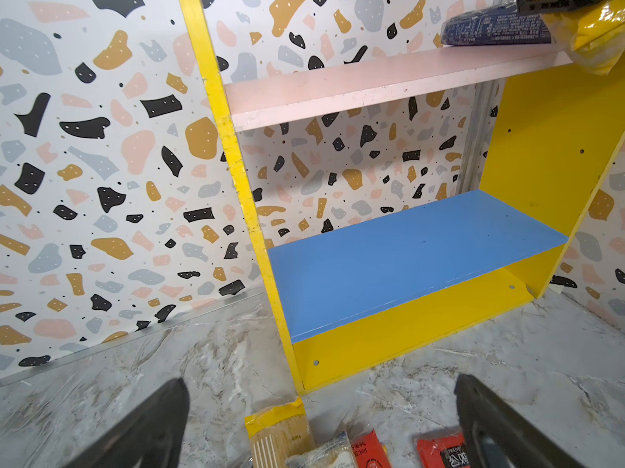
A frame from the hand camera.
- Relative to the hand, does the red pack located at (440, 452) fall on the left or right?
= right
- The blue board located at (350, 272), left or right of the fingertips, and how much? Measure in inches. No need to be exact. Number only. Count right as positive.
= 2
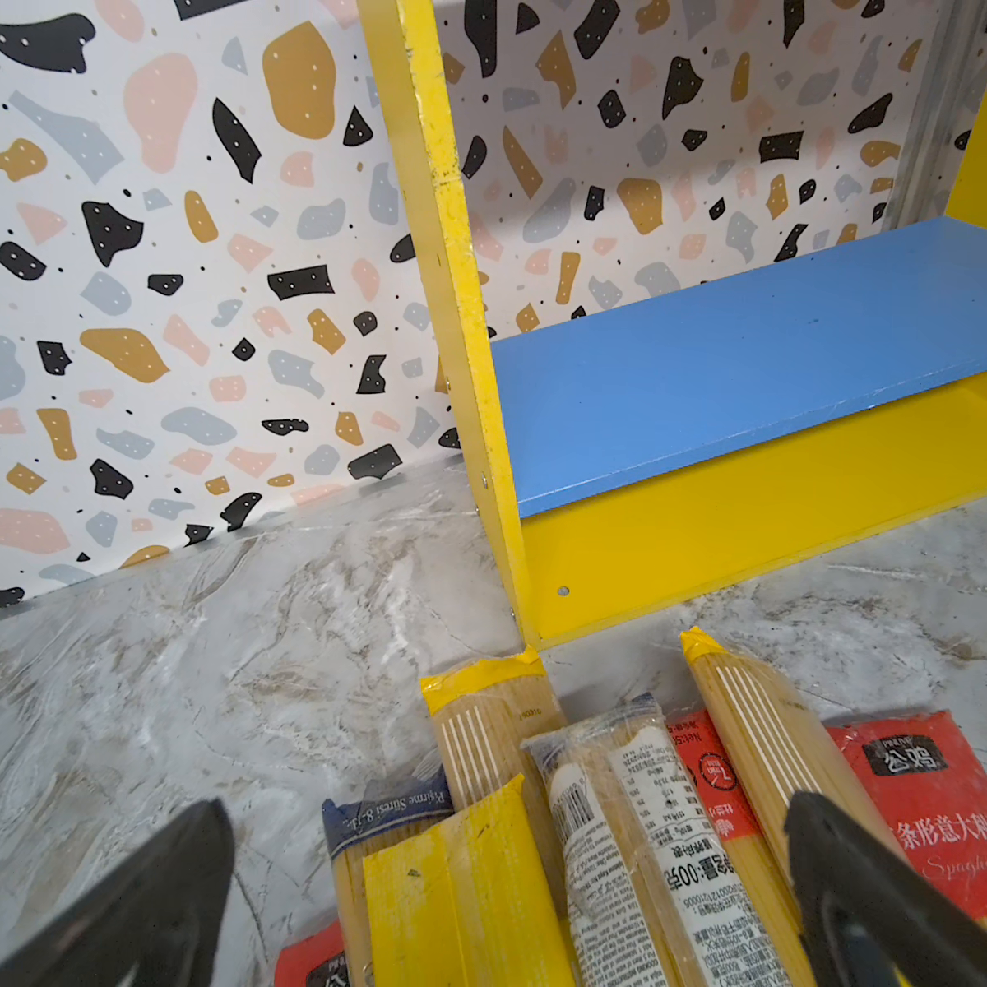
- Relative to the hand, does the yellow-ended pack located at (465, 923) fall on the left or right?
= left
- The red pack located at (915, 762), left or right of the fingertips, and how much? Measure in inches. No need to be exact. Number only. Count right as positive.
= 9
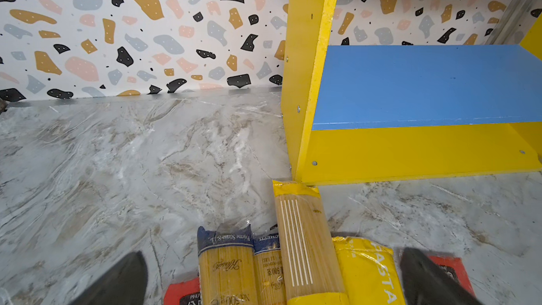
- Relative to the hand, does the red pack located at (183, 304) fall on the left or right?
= left
